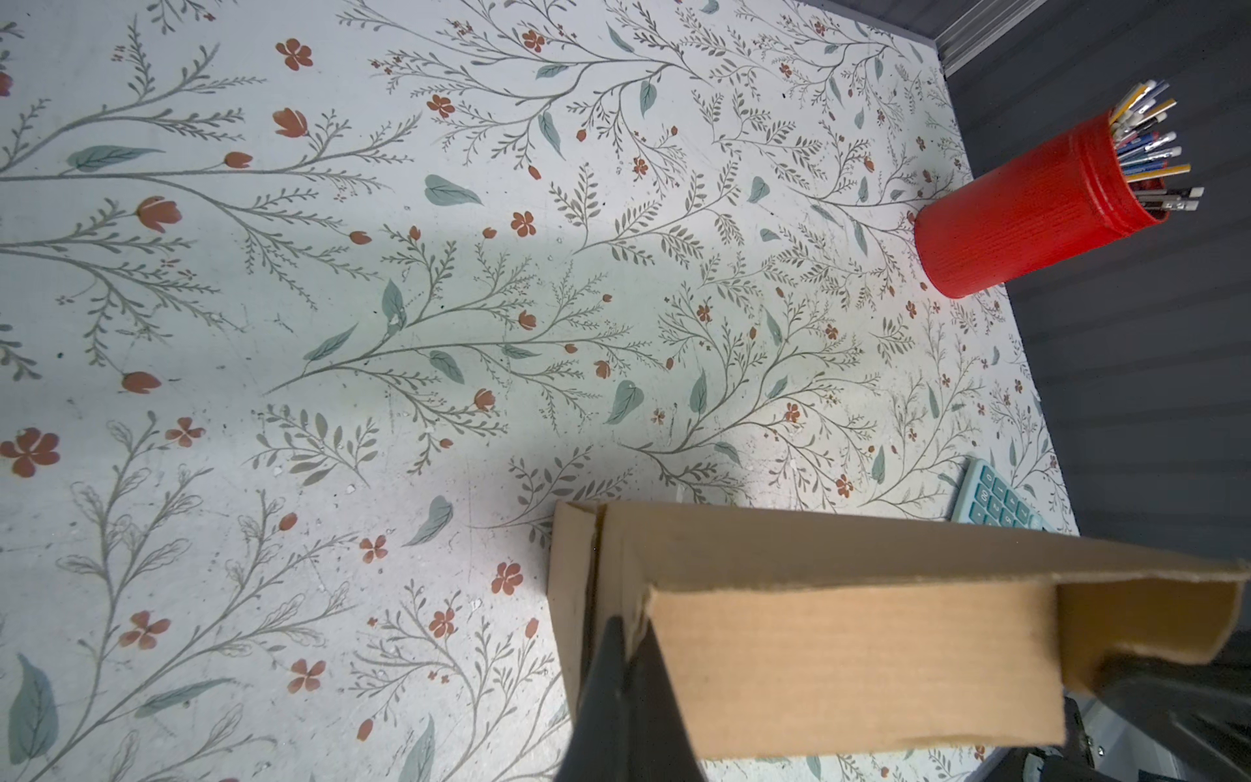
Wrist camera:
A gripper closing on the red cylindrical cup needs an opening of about 9.7cm.
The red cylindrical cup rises 14.6cm from the table.
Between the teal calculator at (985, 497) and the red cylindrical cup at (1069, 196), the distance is 25.9cm.
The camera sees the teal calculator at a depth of 43.1cm.
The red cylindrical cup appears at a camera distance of 36.6cm.
